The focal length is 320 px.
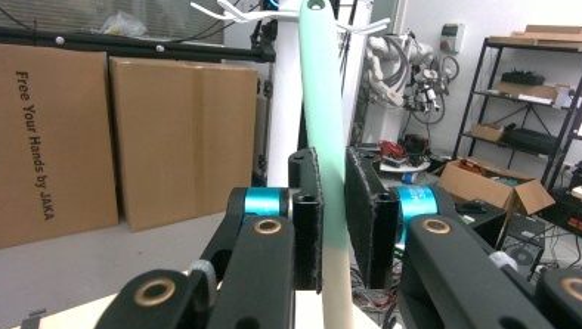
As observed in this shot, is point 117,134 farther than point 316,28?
Yes

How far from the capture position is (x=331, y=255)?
0.097m

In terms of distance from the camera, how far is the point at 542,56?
2.545 meters

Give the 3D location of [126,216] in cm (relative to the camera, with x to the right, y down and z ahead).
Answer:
(-93.3, 29.3, 183.5)

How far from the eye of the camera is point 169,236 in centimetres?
174.5

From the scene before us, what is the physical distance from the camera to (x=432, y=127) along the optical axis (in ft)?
10.749

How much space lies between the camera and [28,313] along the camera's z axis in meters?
1.229

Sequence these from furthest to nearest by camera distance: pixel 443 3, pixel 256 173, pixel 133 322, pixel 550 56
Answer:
pixel 443 3
pixel 550 56
pixel 256 173
pixel 133 322

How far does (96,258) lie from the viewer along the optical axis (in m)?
1.533

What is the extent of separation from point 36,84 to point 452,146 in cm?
321.0

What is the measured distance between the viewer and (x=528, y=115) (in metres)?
2.658

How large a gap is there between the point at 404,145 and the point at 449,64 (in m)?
0.890

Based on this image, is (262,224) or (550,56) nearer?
(262,224)

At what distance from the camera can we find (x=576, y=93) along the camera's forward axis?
7.430 feet

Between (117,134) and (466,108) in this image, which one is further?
(466,108)

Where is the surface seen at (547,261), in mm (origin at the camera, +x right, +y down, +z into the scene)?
(1536, 585, 1872)

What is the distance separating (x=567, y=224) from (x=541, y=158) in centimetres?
61.0

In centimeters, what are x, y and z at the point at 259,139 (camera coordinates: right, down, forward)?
(-22.1, -17.6, 225.6)

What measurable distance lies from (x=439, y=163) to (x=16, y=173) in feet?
9.925

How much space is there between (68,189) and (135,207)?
30.6cm

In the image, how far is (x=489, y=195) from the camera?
7.121 feet

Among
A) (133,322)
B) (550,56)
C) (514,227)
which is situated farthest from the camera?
(550,56)

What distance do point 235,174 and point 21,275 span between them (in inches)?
43.08
